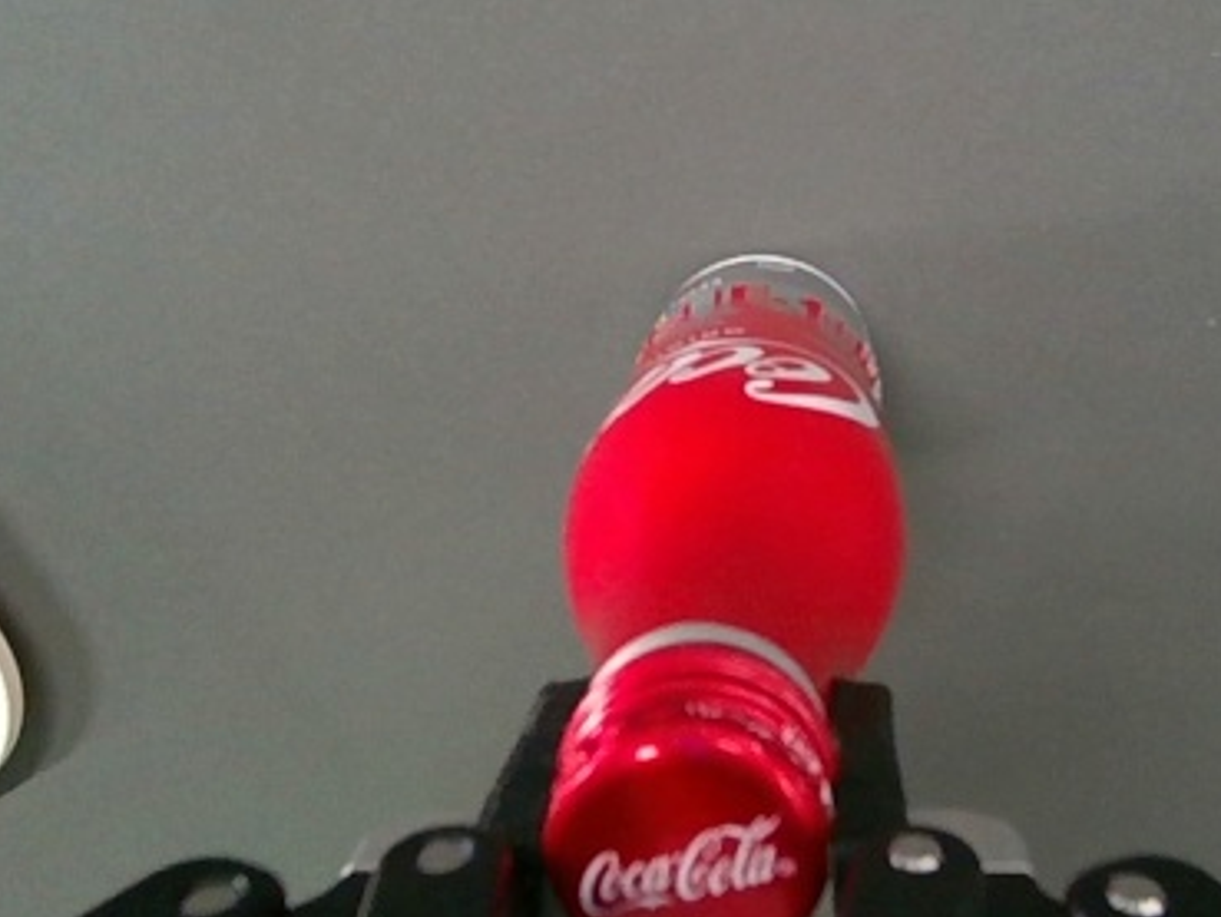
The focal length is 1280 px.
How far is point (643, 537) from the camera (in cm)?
16.6
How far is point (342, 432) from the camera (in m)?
0.313
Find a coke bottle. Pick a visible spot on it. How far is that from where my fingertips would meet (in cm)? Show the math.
Where the fingertips would meet: pixel (696, 754), depth ≈ 15.5 cm
Coke bottle: pixel (736, 504), depth ≈ 16.7 cm
Ahead = object depth − fingertip depth = 16.7 − 15.5 = 1.2 cm
Right of the fingertips ≈ 0.4 cm
Down from the fingertips ≈ -2.9 cm
Straight-line distance = √(ahead² + right² + down²) = √(1.2² + 0.4² + (-2.9)²) = 3.2 cm
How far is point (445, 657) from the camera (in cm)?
32.3
